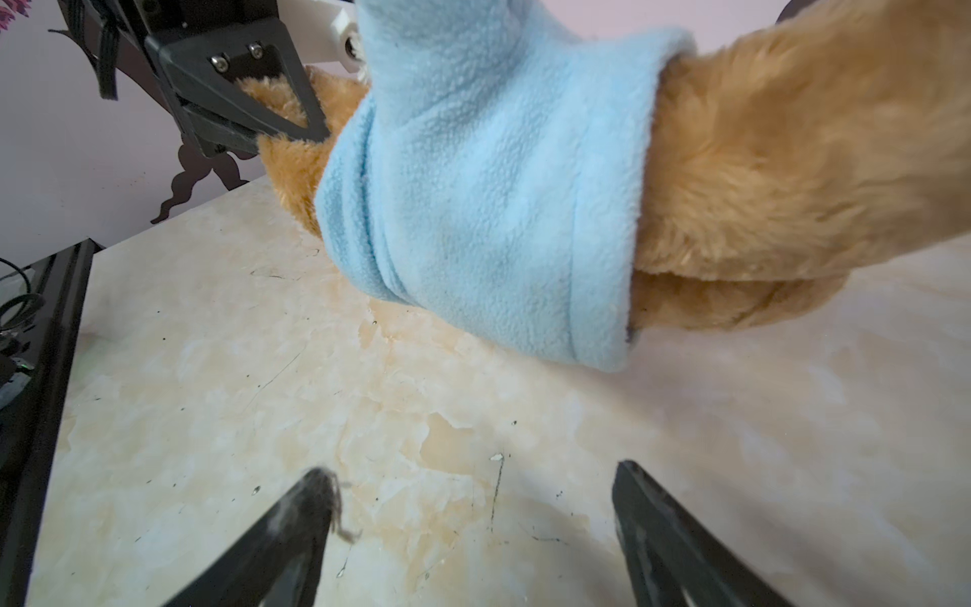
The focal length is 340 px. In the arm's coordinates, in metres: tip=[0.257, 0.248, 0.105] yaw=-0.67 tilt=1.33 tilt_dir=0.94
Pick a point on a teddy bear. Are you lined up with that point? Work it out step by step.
Teddy bear: pixel (797, 171)
Going straight down, the gripper lands at: (502, 570)
Gap right in the image ≈ 0.085 m
Gap up in the image ≈ 0.035 m
Image right, in the arm's axes = (cos(yaw), sin(yaw)) = (cos(-0.67), sin(-0.67)) = (0.784, -0.621)
Image up, in the arm's axes = (-sin(yaw), cos(yaw)) = (0.621, 0.784)
Move = gap right × image right + gap up × image up = 0.085 × (0.784, -0.621) + 0.035 × (0.621, 0.784) = (0.088, -0.025) m
Goal = tip + move = (0.257, 0.248) + (0.088, -0.025) = (0.345, 0.223) m
Length of the move = √(0.088² + (-0.025)²) = 0.091 m
Lined up (within 0.02 m)? 0.091 ≥ 0.02, so no
